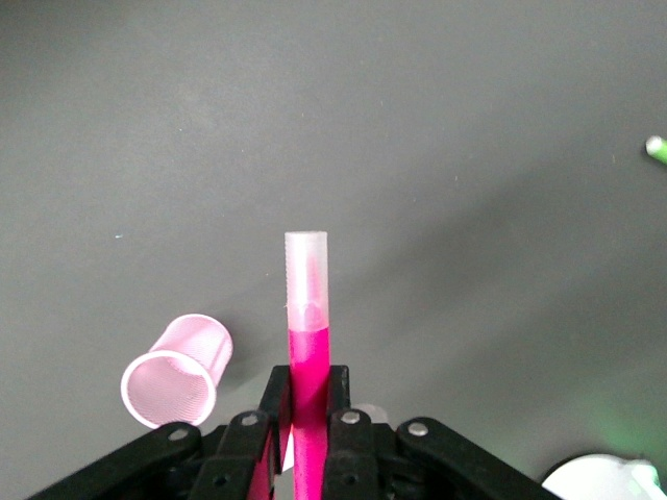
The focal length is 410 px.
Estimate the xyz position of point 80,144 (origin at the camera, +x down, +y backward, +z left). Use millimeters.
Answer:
(-115, -417, 267)

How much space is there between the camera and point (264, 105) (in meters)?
0.413

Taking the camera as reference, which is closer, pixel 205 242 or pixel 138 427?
pixel 205 242

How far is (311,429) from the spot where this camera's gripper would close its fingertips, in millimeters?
14

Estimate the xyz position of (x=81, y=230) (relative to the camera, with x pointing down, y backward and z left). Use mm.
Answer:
(-26, -441, 281)

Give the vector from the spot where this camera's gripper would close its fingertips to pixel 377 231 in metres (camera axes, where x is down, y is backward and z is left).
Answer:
(-0.088, -0.289, -0.056)

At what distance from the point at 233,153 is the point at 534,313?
1.293 ft

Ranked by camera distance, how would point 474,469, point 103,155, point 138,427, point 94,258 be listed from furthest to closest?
point 138,427 → point 94,258 → point 103,155 → point 474,469

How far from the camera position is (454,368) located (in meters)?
0.503

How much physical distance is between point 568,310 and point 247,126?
0.430 metres

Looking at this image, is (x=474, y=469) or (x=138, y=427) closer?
(x=474, y=469)

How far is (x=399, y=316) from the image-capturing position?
481 mm

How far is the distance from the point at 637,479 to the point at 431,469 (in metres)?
0.623

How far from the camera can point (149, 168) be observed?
0.426 meters

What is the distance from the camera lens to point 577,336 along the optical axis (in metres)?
0.496

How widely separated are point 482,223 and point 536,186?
70 millimetres

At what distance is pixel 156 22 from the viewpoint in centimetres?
38.9

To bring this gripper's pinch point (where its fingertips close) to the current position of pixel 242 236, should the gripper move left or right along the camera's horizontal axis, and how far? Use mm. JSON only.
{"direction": "left", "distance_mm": 95}

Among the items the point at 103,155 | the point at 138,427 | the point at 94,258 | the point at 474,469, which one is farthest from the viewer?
the point at 138,427

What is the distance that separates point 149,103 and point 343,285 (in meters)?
0.282

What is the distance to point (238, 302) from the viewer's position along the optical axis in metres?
0.470

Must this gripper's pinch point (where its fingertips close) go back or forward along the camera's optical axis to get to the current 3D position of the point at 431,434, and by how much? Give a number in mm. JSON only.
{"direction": "back", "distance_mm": 57}

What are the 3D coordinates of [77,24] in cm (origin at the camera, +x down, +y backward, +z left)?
(-22.3, -38.8, 25.1)

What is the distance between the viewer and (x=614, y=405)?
525 mm

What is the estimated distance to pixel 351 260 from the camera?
461 mm

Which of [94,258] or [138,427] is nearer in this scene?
[94,258]

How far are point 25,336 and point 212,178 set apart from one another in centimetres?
29.7
